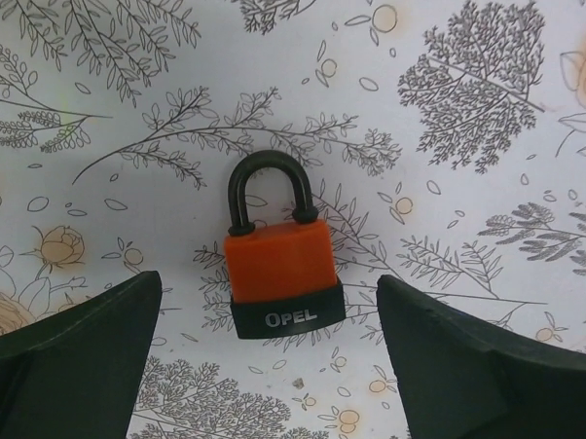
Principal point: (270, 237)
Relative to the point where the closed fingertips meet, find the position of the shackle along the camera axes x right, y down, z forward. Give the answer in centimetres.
(1.5, -2.7, 0.1)

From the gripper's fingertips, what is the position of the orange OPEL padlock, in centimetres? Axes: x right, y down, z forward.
(0.7, 0.0, -0.2)

